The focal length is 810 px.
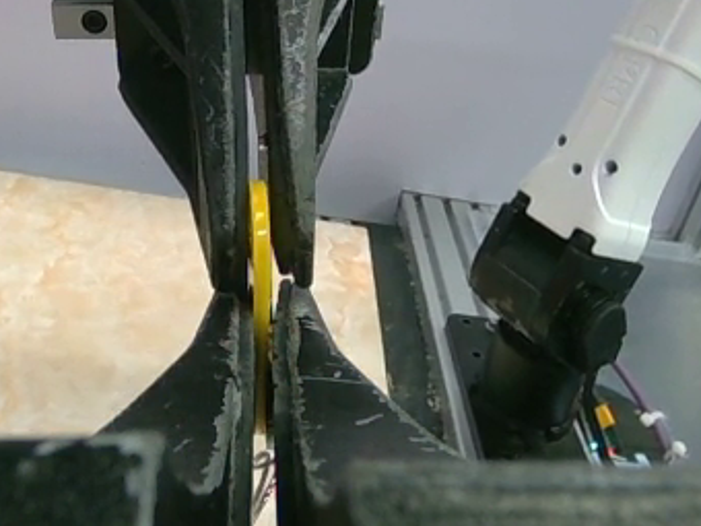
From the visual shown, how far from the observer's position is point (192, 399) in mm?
91

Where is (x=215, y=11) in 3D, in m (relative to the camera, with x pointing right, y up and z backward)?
(-0.022, 0.041, -0.128)

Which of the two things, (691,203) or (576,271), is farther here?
(691,203)

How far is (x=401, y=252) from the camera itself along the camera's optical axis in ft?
2.478

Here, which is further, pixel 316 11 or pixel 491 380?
pixel 491 380

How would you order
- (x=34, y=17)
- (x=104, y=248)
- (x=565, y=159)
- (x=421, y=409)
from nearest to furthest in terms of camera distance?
(x=565, y=159) < (x=421, y=409) < (x=104, y=248) < (x=34, y=17)

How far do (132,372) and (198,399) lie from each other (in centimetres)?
45.6

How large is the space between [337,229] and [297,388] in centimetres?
64.9

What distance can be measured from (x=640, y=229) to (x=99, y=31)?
0.358 metres

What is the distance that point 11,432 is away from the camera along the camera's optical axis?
0.460m

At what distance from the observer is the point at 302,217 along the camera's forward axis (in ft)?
0.425

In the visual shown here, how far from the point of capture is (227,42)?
129 mm

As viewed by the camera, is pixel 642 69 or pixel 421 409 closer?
pixel 642 69

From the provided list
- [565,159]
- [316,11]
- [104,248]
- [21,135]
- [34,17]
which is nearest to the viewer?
[316,11]

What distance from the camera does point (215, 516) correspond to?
0.045 m

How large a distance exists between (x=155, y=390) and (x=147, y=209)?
63.1cm

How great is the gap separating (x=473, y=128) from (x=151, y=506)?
30.92 inches

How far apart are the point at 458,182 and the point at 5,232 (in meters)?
0.440

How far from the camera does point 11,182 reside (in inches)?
27.40

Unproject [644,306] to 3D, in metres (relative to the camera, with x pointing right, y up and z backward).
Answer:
(0.251, -0.036, -0.727)

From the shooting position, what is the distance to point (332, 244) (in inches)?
28.34

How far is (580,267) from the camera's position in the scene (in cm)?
45.7

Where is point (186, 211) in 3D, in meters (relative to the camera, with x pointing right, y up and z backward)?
(-0.148, 0.046, -0.717)
